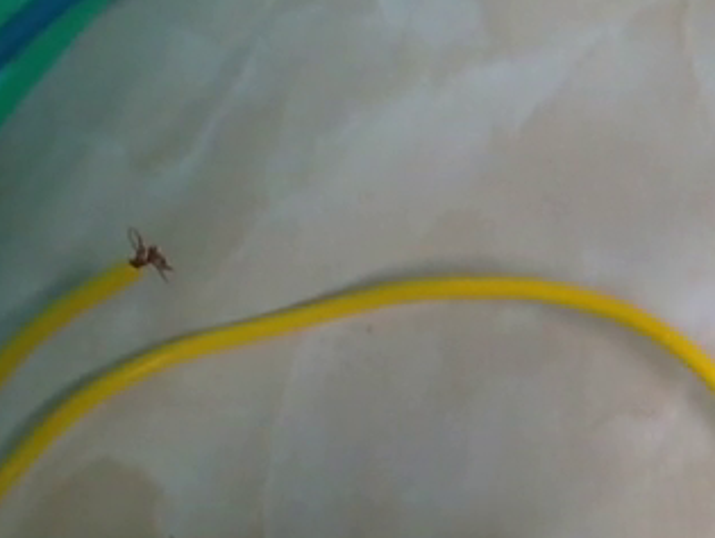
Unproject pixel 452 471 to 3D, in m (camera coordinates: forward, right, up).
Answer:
(0.114, 0.012, -0.026)

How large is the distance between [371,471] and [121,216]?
0.158 ft

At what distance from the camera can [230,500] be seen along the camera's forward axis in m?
0.12

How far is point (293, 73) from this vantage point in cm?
12.8

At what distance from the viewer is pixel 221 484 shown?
11.7cm

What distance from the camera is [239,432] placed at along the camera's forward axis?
118 millimetres

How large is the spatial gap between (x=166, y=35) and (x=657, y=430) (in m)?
0.09

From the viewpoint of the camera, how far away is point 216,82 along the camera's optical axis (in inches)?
5.06

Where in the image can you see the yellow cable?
(493, 287)

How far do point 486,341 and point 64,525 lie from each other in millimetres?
60

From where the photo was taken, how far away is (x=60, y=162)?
0.421 feet

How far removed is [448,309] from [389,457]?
2.1cm

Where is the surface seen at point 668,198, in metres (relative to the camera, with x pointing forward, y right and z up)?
(0.118, 0.042, 0.010)

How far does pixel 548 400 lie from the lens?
11.4 centimetres

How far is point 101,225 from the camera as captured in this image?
12.6 centimetres
